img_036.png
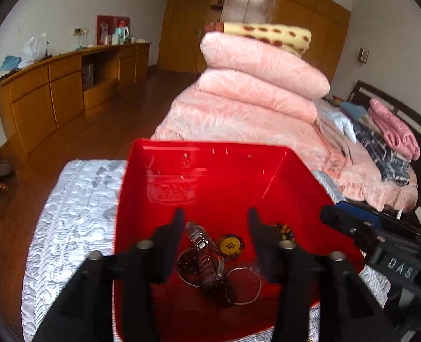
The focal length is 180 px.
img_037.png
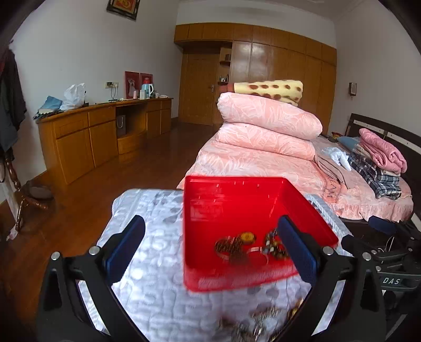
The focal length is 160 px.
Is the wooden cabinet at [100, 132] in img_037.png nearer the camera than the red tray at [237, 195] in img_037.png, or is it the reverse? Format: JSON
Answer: {"answer": "red tray"}
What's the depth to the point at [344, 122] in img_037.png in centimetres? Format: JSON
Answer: {"answer_cm": 212.3}
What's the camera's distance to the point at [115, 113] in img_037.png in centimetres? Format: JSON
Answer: {"answer_cm": 144.6}
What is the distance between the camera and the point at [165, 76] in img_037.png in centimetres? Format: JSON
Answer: {"answer_cm": 294.4}
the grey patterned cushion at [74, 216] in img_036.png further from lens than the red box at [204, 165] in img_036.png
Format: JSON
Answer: {"answer": false}
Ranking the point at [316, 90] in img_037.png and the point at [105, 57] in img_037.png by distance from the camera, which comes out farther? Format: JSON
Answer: {"answer": "point at [316, 90] in img_037.png"}
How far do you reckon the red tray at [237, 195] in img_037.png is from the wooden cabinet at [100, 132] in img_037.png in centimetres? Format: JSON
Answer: {"answer_cm": 150.6}
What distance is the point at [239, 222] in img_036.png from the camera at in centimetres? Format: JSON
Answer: {"answer_cm": 22.5}
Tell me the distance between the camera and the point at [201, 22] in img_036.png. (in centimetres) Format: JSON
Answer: {"answer_cm": 257.7}
